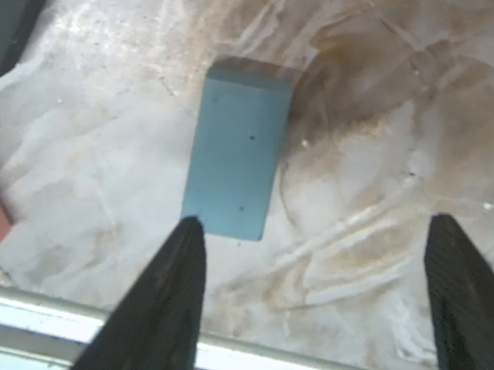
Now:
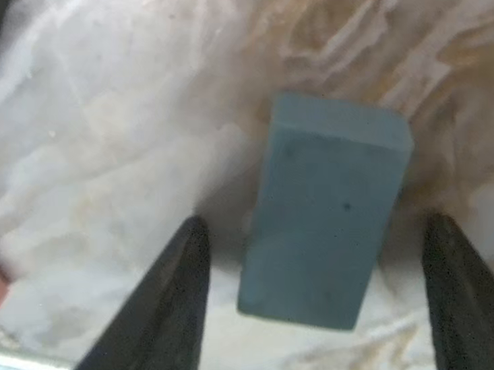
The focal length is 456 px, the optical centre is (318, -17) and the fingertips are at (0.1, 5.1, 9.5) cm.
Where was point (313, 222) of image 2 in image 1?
[230, 150]
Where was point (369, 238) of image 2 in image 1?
[267, 161]
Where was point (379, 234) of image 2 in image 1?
[274, 159]
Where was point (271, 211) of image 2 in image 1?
[204, 144]
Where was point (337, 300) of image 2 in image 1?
[249, 212]
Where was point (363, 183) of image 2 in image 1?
[262, 120]
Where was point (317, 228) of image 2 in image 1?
[233, 154]
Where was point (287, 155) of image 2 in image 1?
[213, 101]
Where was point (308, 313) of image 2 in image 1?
[228, 226]
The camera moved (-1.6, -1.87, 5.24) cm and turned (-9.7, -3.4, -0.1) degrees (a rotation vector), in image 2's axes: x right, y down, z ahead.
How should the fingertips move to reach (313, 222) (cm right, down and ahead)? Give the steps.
In image 1: (230, 150)
Lens distortion: small
Without the rotation = (230, 150) rotated by (9.7, 3.4, 0.1) degrees = (261, 66)
Parallax in y = 66 - 222 = -156 px
Pixels from centre = 66 - (-17) = 83 px
Depth = (focal length * move down - pixels from centre * move ahead) / parallax = (456 * (-1.87) - 83 * 5.24) / (-156) = (-852.72 - 434.92) / (-156) = -1287.64 / (-156) = 8.3 cm
Right of the camera ~ -0.1 cm
Down from the camera ~ 4.1 cm
From the fingertips = (right, down, depth) - fingertips = (-0.1, 4.1, 8.3) - (0.1, 5.1, 9.5) = (-0.2, -1.0, -1.2) cm
Between the fingers? maybe
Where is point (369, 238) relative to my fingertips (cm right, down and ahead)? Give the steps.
In image 1: (267, 161)
Lens distortion: small
Without the rotation = (267, 161) rotated by (9.7, 3.4, 0.1) degrees = (296, 76)
Parallax in y = 76 - 238 = -162 px
Pixels from centre = 76 - (-17) = 93 px
Depth = (focal length * move down - pixels from centre * move ahead) / parallax = (456 * (-1.87) - 93 * 5.24) / (-162) = (-852.72 - 487.32) / (-162) = -1340.04 / (-162) = 8.3 cm
Right of the camera ~ 0.9 cm
Down from the camera ~ 4.3 cm
From the fingertips = (right, down, depth) - fingertips = (0.9, 4.3, 8.3) - (0.1, 5.1, 9.5) = (0.8, -0.8, -1.2) cm
Between the fingers? maybe
